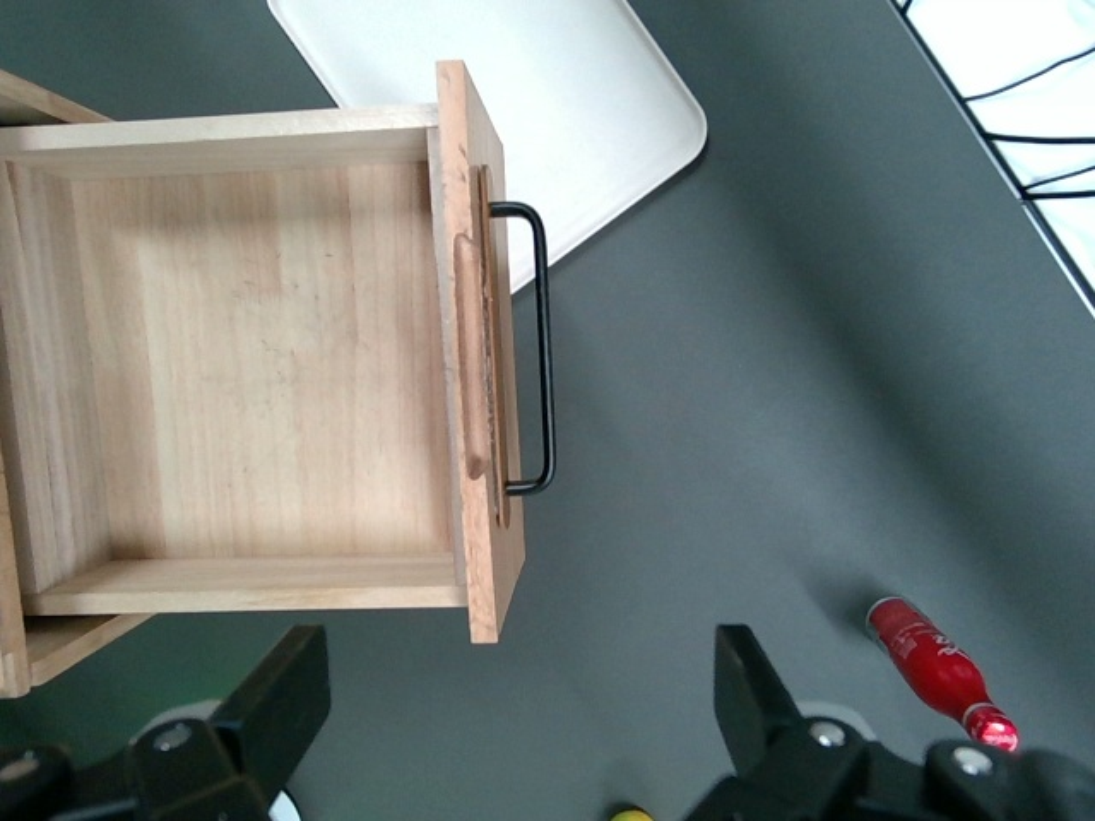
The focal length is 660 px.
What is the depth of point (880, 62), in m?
0.59
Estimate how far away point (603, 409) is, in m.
0.65
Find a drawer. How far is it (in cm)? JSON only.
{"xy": [259, 360], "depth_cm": 45.3}
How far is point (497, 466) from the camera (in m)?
0.38
